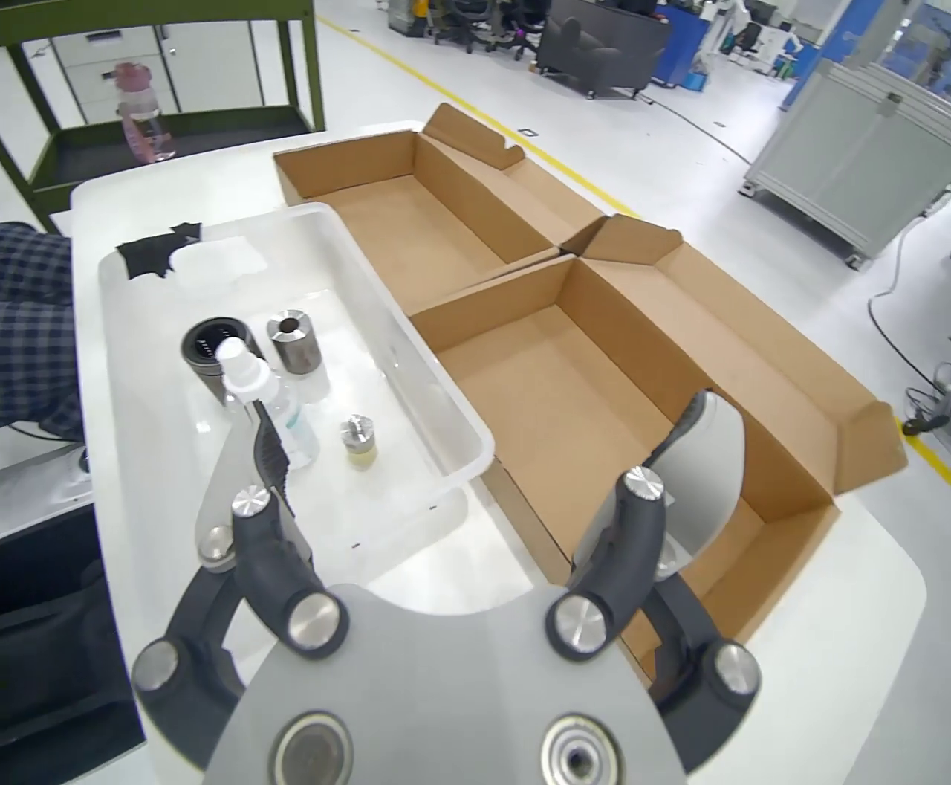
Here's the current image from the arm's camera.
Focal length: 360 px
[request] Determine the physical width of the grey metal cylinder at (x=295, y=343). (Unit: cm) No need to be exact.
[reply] Roughly 4 centimetres
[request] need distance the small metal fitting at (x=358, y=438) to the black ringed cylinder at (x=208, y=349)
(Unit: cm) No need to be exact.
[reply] Roughly 15 centimetres
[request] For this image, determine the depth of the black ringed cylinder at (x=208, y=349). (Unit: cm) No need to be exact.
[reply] Roughly 29 centimetres
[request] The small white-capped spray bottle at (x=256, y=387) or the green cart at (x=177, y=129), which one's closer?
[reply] The small white-capped spray bottle
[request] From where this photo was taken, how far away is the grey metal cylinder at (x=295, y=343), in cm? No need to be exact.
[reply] Roughly 31 centimetres
